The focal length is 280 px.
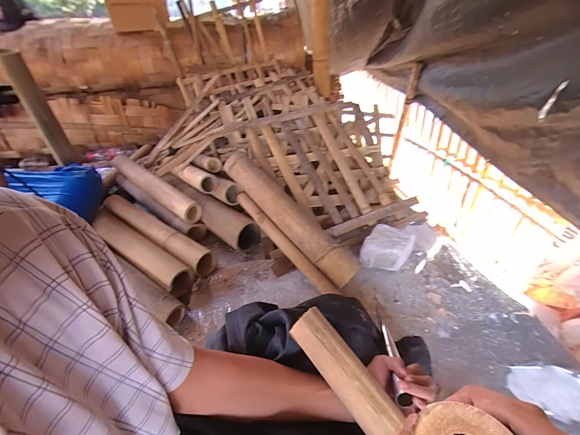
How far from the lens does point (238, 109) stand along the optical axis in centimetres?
116.4

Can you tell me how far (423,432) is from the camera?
15.7 cm

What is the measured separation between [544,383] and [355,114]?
1.004 m

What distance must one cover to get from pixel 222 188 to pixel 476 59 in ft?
4.380

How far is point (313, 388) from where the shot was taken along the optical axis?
17.37 inches

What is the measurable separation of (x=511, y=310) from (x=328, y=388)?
0.564 metres

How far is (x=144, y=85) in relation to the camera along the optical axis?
1.377 m

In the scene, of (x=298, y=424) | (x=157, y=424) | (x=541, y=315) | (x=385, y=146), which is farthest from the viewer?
(x=385, y=146)

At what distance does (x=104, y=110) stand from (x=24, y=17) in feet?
1.574

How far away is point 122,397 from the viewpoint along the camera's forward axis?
28.3 cm

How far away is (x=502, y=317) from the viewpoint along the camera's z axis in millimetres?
695

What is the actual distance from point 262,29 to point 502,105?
110.9cm

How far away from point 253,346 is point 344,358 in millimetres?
149

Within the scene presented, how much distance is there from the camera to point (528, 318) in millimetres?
696

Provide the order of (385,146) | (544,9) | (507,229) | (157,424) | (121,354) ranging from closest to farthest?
(121,354) → (157,424) → (544,9) → (507,229) → (385,146)

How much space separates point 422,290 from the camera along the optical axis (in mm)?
764

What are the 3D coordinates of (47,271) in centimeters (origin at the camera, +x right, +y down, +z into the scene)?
(-18.5, 4.1, 21.6)

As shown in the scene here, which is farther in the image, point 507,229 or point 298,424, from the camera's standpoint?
point 507,229

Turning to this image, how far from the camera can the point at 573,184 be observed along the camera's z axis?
97.7cm

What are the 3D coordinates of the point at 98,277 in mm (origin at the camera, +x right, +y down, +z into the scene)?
(-176, 55, 261)

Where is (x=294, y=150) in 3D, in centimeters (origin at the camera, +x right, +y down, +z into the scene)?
(1.8, -25.4, 106.6)

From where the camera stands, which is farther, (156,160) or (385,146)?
(385,146)

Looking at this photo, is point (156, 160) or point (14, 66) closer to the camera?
point (14, 66)
